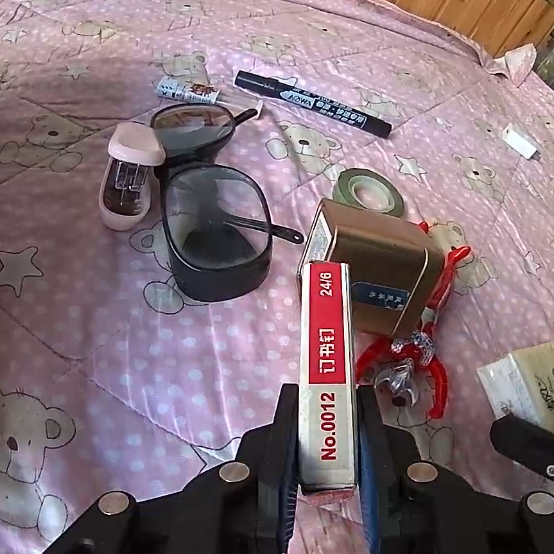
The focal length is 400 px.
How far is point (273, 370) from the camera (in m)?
0.17
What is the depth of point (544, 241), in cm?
33.3
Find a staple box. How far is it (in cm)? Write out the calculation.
Pixel: (327, 367)
Endpoints: (300, 377), (354, 376)
Size in the image = √((354 − 300)² + (377 − 376)²) = 54 px
Physical size ≈ 1.4 cm
Depth = focal length × physical size / size in the image = 400 × 1.4 / 54 = 10.4 cm
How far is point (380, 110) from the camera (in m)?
0.33
